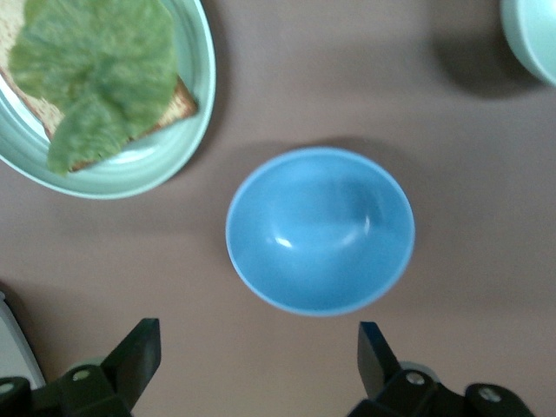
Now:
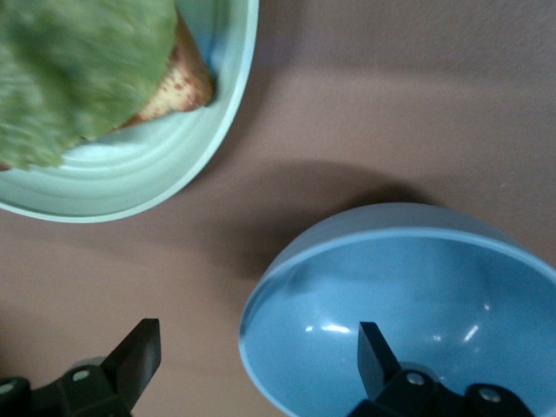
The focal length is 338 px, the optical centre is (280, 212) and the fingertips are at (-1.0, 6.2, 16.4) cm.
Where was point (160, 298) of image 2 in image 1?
[172, 260]
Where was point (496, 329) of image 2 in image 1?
[371, 233]
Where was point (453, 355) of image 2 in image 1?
[349, 253]
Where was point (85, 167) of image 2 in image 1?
[121, 166]
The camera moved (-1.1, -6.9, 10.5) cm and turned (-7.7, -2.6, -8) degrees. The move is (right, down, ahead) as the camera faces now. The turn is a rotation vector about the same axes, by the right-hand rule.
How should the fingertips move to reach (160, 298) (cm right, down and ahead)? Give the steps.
Same point in image 1: (172, 260)
Lens distortion: small
Without the rotation = (172, 260) rotated by (7.7, 2.6, 8) degrees = (187, 200)
Shift in y = 200 - 298 = -98 px
Pixels from centre = 200 - 212 = -12 px
Depth = (focal length · move down - pixels from centre · move ahead) / shift = (338 · (-6.9) - (-12) · 10.5) / (-98) = (-2332.2 - (-126)) / (-98) = -2206.2 / (-98) = 22.5 cm
Right of the camera = (x - centre x) · depth / focal length = (160 - 280) · 22.5 / 338 = -8.0 cm
Down from the camera = (y - centre y) · depth / focal length = (298 - 212) · 22.5 / 338 = 5.7 cm
From the fingertips = (right, down, depth) - fingertips = (-8.0, 5.7, 22.5) - (-1.0, 6.2, 16.4) = (-7.0, -0.5, 6.1) cm
Between the fingers? no
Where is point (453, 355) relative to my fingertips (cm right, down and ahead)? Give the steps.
Same point in image 1: (349, 253)
Lens distortion: small
Without the rotation = (349, 253) rotated by (7.7, 2.6, 8) degrees = (361, 218)
Shift in y = 218 - 355 = -137 px
Pixels from centre = 218 - 212 = 6 px
Depth = (focal length · move down - pixels from centre · move ahead) / shift = (338 · (-6.9) - 6 · 10.5) / (-137) = (-2332.2 - 63) / (-137) = -2395.2 / (-137) = 17.5 cm
Right of the camera ≈ 9.1 cm
Down from the camera ≈ 7.5 cm
From the fingertips = (right, down, depth) - fingertips = (9.1, 7.5, 17.5) - (-1.0, 6.2, 16.4) = (10.1, 1.3, 1.1) cm
Between the fingers? no
